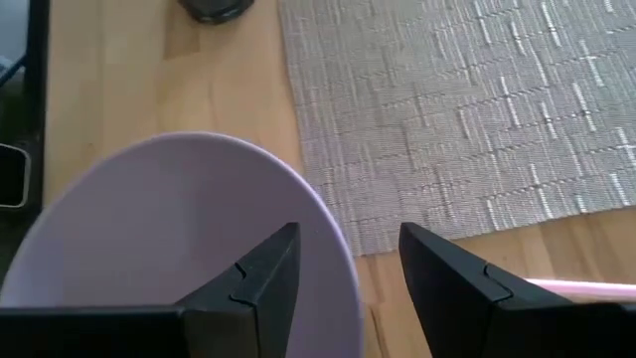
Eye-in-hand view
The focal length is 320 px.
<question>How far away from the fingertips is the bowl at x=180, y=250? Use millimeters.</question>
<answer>115</answer>
